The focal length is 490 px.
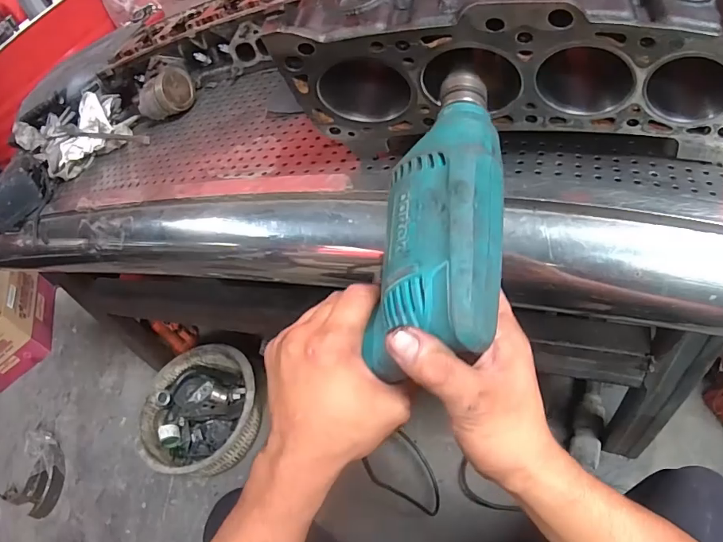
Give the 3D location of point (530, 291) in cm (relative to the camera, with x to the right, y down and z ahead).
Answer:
(12.9, 1.4, 36.0)

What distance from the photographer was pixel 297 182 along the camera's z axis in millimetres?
436

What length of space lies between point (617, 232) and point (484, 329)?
16.2 centimetres

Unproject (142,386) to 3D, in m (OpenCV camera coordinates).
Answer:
(-0.592, 0.286, 1.193)

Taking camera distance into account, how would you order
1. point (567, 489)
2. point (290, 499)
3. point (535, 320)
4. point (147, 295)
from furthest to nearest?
point (147, 295) → point (535, 320) → point (290, 499) → point (567, 489)

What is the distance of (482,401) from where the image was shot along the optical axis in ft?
0.81

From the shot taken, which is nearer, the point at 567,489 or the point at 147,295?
the point at 567,489

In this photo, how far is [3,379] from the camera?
4.445ft

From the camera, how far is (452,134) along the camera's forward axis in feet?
0.94

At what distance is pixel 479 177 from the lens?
10.70 inches

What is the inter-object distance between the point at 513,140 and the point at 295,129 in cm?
24.0

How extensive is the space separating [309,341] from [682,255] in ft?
0.88

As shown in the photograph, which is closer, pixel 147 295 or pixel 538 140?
pixel 538 140

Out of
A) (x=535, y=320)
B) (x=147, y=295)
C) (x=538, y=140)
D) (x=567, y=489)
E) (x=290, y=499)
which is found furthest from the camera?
(x=147, y=295)

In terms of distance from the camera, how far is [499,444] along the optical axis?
0.814ft

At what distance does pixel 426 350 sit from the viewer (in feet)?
0.80

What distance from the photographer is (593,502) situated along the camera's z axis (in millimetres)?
244

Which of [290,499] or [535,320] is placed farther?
[535,320]

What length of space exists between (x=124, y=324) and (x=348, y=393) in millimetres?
958

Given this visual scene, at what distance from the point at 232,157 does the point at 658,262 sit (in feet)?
1.42

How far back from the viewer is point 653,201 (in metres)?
0.32

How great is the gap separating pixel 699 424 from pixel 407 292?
0.82 m

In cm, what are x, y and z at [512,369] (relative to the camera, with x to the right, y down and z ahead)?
(8.5, 5.4, 26.3)
